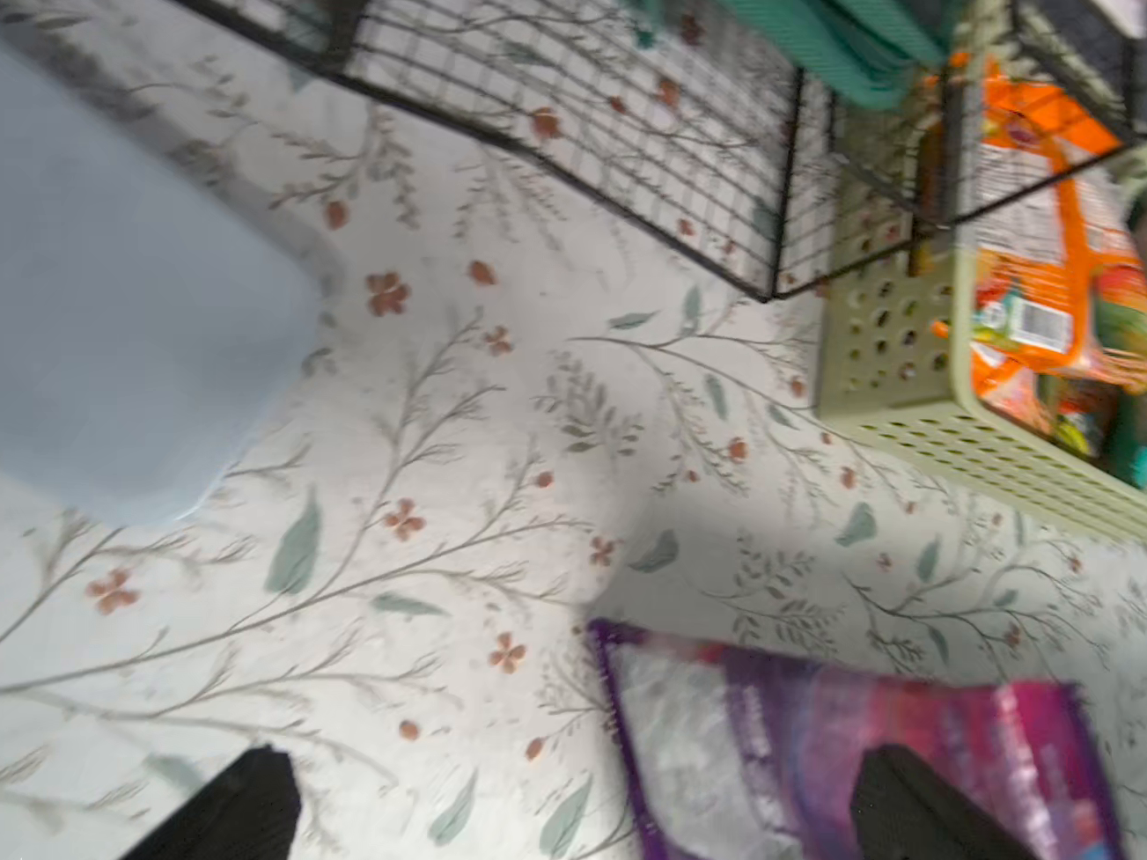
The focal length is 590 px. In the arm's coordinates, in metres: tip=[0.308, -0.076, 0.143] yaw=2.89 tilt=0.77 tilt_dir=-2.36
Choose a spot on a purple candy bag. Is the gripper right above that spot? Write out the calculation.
Purple candy bag: at (753, 731)
Where the gripper would land: (404, 651)
Offset right in the picture ≈ 0.087 m
Offset up in the picture ≈ -0.017 m
Picture right, in the arm's axes = (cos(yaw), sin(yaw)) = (cos(2.89), sin(2.89)) = (-0.969, 0.249)
Picture up, in the arm's axes = (-sin(yaw), cos(yaw)) = (-0.249, -0.969)
Move = offset right × picture right + offset up × picture up = 0.087 × (-0.969, 0.249) + (-0.017) × (-0.249, -0.969) = (-0.080, 0.038) m
New position = tip + move = (0.308, -0.076) + (-0.080, 0.038) = (0.228, -0.038) m
Distance to move = √((-0.080)² + 0.038²) = 0.089 m
Lined up (within 0.02 m)? 0.089 ≥ 0.02, so no
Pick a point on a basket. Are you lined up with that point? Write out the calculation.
Basket: at (899, 401)
Where the gripper would land: (404, 651)
Offset right in the picture ≈ 0.205 m
Offset up in the picture ≈ 0.094 m
Picture right, in the arm's axes = (cos(yaw), sin(yaw)) = (cos(2.89), sin(2.89)) = (-0.969, 0.249)
Picture up, in the arm's axes = (-sin(yaw), cos(yaw)) = (-0.249, -0.969)
Move = offset right × picture right + offset up × picture up = 0.205 × (-0.969, 0.249) + 0.094 × (-0.249, -0.969) = (-0.222, -0.040) m
New position = tip + move = (0.308, -0.076) + (-0.222, -0.040) = (0.086, -0.116) m
Distance to move = √((-0.222)² + (-0.040)²) = 0.226 m
Lined up (within 0.02 m)? 0.226 ≥ 0.02, so no
